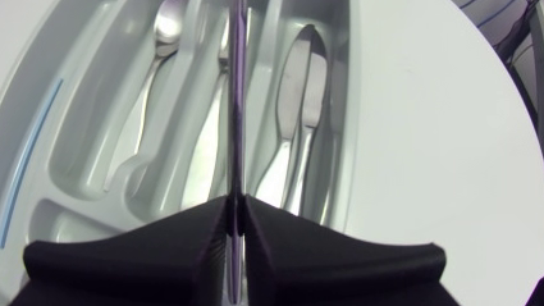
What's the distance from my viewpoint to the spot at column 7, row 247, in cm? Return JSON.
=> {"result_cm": 16.6}
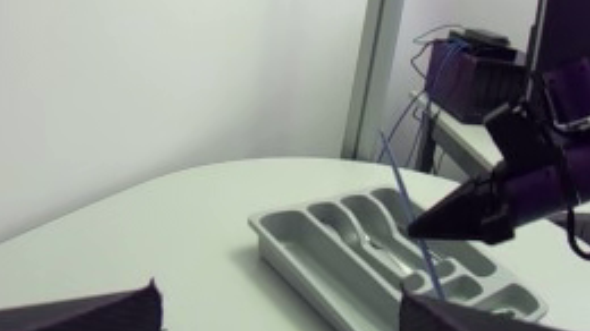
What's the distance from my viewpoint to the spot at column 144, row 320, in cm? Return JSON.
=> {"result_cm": 9.3}
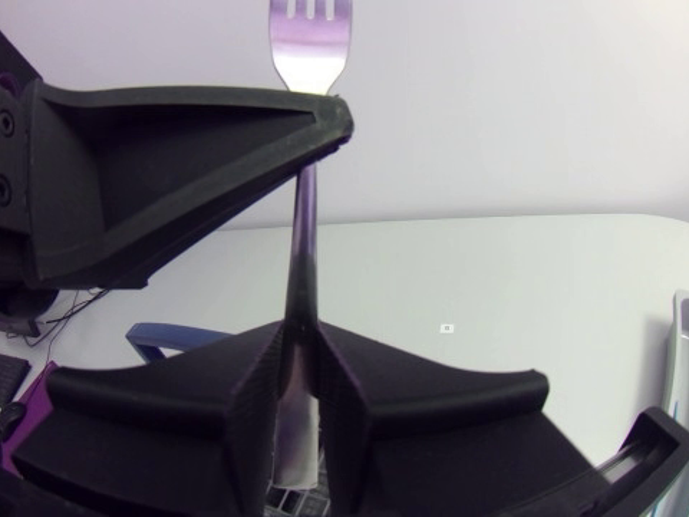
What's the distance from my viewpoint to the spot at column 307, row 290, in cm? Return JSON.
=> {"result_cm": 10.2}
